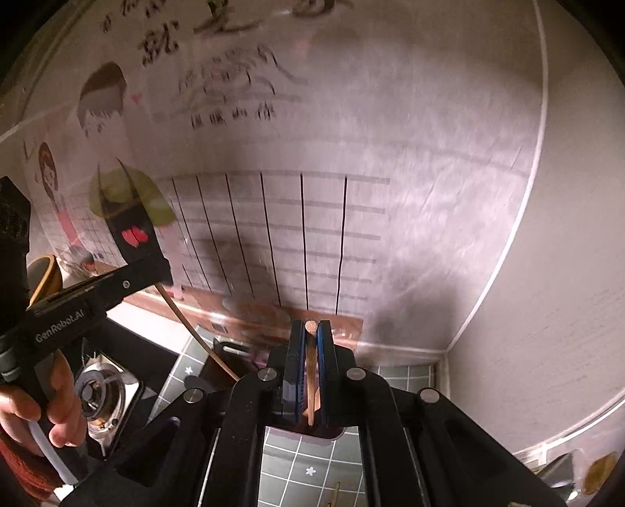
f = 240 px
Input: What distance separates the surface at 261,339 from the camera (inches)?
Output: 15.4 in
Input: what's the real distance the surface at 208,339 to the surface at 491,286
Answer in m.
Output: 0.468 m
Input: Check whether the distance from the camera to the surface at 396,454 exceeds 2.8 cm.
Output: Yes
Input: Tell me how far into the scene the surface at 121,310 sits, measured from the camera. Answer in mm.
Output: 474 mm
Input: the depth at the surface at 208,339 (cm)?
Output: 41.6 cm
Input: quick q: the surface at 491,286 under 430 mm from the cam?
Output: Yes
